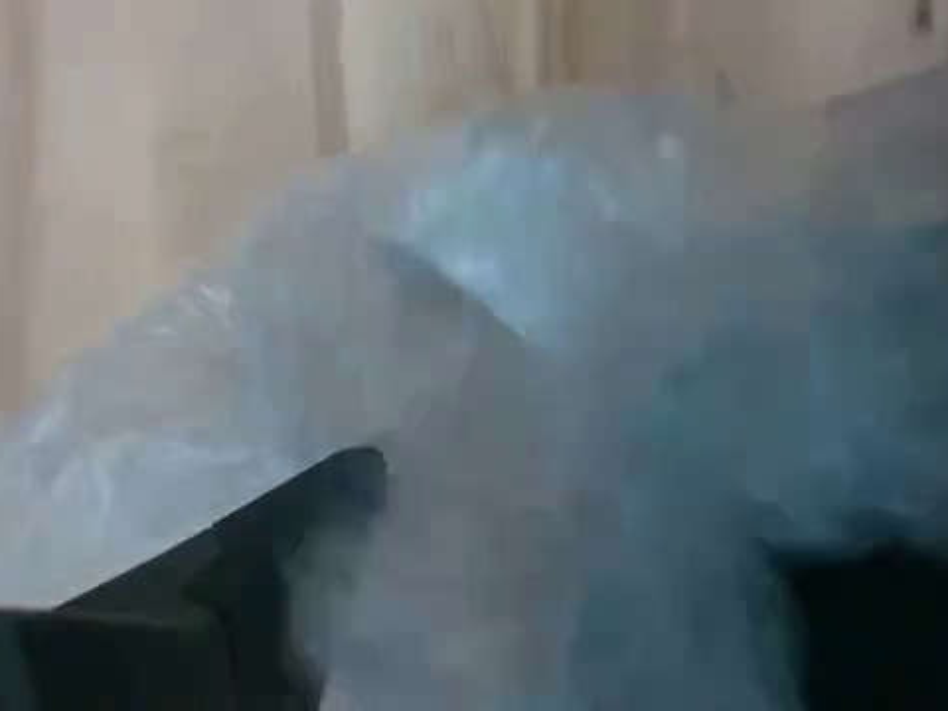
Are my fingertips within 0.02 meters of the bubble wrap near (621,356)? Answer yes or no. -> no
